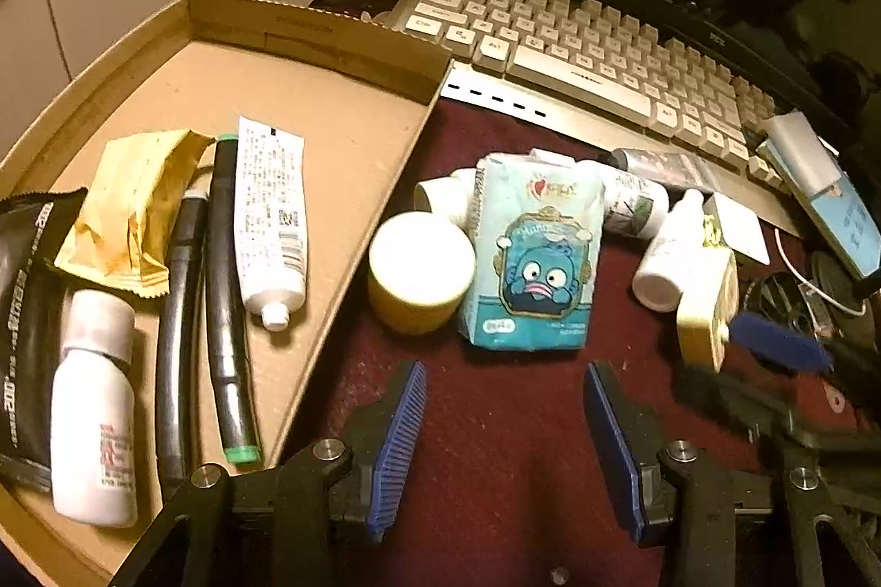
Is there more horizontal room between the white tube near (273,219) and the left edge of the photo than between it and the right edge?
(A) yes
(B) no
B
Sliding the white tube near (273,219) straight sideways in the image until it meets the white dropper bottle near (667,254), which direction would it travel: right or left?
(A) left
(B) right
B
